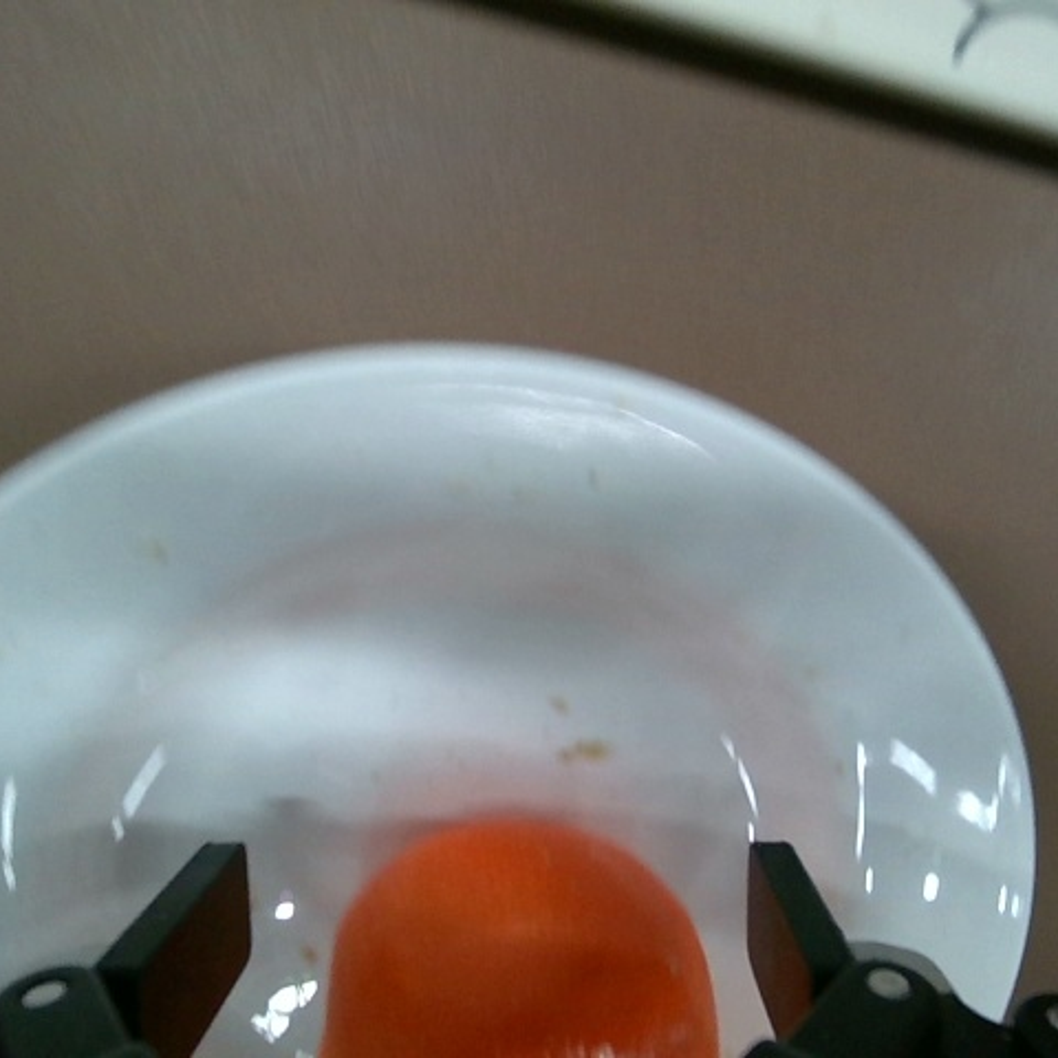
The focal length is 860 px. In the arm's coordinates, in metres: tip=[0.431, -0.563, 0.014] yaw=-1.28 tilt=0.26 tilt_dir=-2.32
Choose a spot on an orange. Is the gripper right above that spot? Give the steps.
Orange: pixel (514, 937)
Where the gripper would land: (500, 861)
Offset right in the picture ≈ 0.001 m
Offset up in the picture ≈ 0.001 m
Picture right, in the arm's axes = (cos(yaw), sin(yaw)) = (cos(-1.28), sin(-1.28)) = (0.287, -0.958)
Picture up, in the arm's axes = (-sin(yaw), cos(yaw)) = (0.958, 0.287)
Move = offset right · picture right + offset up · picture up = 0.001 · (0.287, -0.958) + 0.001 · (0.958, 0.287) = (0.001, -0.001) m
Goal = tip + move = (0.431, -0.563) + (0.001, -0.001) = (0.432, -0.564) m
Distance to move = √(0.001² + (-0.001)²) = 0.001 m
Lined up (within 0.02 m)? 0.001 < 0.02, so yes
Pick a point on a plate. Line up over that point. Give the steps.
Plate: pixel (318, 607)
Where the gripper would land: (500, 861)
Offset right in the picture ≈ -0.030 m
Offset up in the picture ≈ 0.049 m
Picture right, in the arm's axes = (cos(yaw), sin(yaw)) = (cos(-1.28), sin(-1.28)) = (0.287, -0.958)
Picture up, in the arm's axes = (-sin(yaw), cos(yaw)) = (0.958, 0.287)
Move = offset right · picture right + offset up · picture up = -0.030 · (0.287, -0.958) + 0.049 · (0.958, 0.287) = (0.038, 0.043) m
Goal = tip + move = (0.431, -0.563) + (0.038, 0.043) = (0.469, -0.520) m
Distance to move = √(0.038² + 0.043²) = 0.057 m
Lined up already (within 0.02 m)? 0.057 ≥ 0.02, so no
